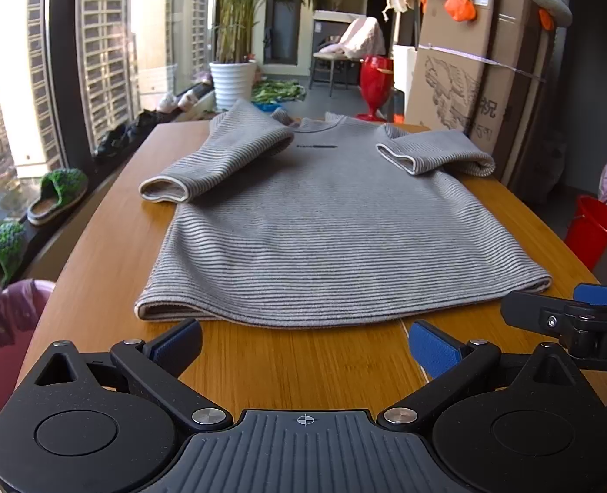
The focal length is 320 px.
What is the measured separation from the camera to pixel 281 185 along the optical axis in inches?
13.38

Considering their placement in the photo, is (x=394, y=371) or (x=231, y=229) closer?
(x=394, y=371)

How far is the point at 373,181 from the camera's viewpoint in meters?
0.36

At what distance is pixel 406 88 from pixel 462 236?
142.7 cm

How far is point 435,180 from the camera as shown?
1.240 feet

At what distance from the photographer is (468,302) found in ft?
0.72

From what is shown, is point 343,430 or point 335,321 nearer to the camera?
point 343,430

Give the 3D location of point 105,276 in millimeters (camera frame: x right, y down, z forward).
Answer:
(-159, 25, 226)

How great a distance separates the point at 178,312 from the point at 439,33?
0.98 metres

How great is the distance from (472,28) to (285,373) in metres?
0.79

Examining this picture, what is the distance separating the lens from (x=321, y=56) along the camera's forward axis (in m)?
2.92

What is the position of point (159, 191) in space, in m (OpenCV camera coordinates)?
(-0.145, -0.056, 0.304)

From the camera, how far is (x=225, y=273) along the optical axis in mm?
233

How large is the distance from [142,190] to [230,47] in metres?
1.98

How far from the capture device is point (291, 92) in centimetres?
285.0

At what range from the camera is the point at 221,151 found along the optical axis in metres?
0.33

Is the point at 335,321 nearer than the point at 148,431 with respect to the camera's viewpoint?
No

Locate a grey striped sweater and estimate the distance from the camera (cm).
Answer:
(329, 234), 27.8 cm

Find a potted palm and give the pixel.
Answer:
(234, 73)

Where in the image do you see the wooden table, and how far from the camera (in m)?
[98, 251], 0.249 m
